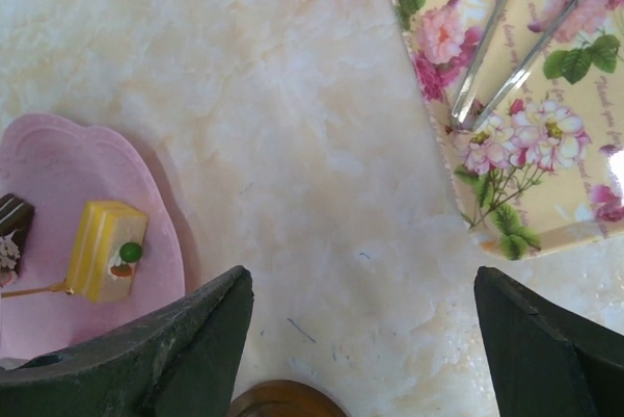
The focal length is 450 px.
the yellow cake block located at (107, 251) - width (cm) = 5
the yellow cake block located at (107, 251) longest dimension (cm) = 7
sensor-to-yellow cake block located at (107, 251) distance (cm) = 30
